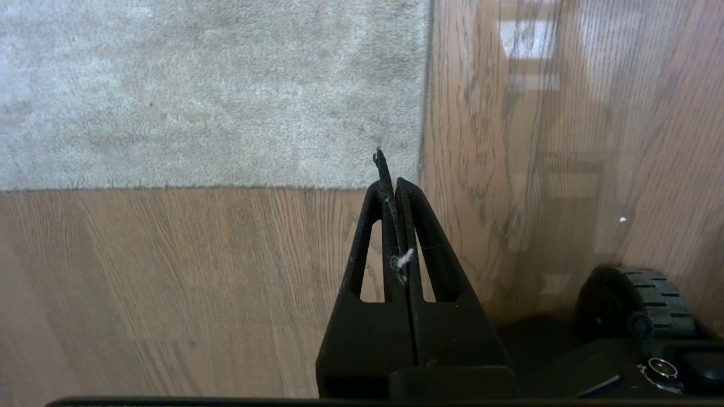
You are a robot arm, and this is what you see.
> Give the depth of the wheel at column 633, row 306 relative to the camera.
442 mm
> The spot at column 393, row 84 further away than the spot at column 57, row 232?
nope
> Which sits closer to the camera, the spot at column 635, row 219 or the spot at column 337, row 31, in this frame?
the spot at column 337, row 31
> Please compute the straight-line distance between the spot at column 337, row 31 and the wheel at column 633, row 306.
476 mm
